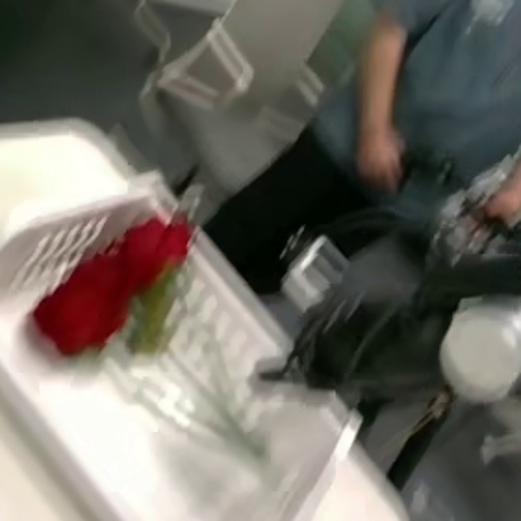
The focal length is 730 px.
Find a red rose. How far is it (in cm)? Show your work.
Pixel: (147, 251)
Endpoints: (138, 225), (168, 268)
Span in pixels = √((168 - 138)² + (268 - 225)²) = 52 px
Actual span ≈ 5.5 cm
Depth = focal length · actual span / span in pixels = 730 · 5.5 / 52 = 77.2 cm
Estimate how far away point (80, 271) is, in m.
0.776
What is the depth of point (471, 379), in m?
0.554
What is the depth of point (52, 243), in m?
0.718
